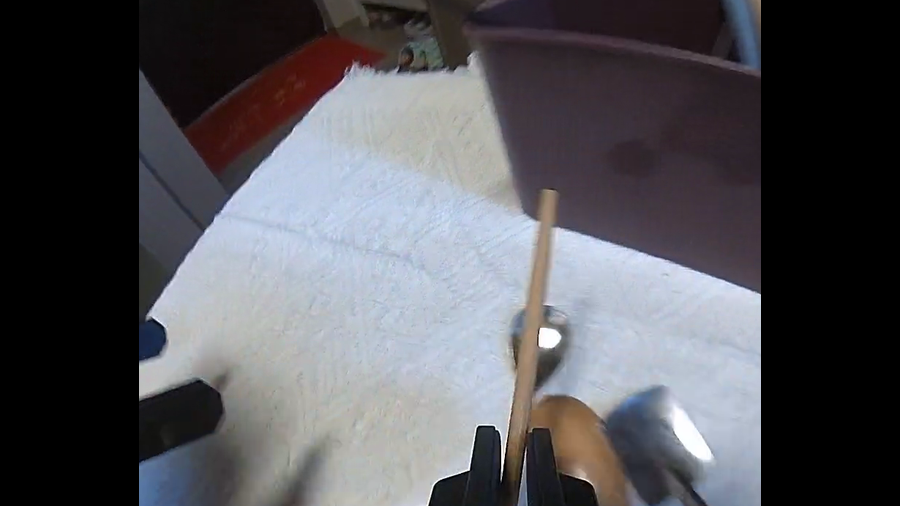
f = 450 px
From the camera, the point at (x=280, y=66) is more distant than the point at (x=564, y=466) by 1.898 m.
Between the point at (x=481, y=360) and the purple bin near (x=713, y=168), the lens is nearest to the purple bin near (x=713, y=168).
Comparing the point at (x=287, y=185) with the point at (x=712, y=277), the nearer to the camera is the point at (x=712, y=277).
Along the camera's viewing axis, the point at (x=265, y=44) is 1.989 m out.
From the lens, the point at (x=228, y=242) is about 0.306 m away.
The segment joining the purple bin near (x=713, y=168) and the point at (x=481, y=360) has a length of 0.122 m.
